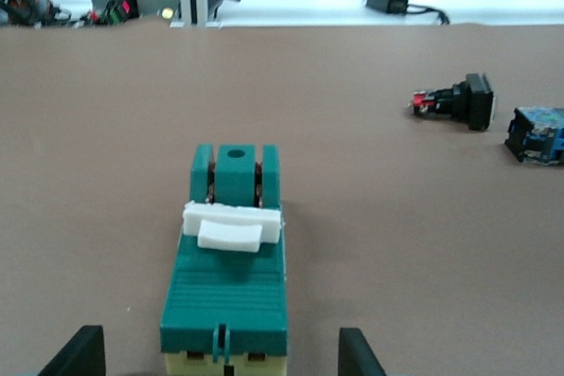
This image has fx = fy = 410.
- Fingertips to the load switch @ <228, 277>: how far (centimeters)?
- 3.3 centimetres.
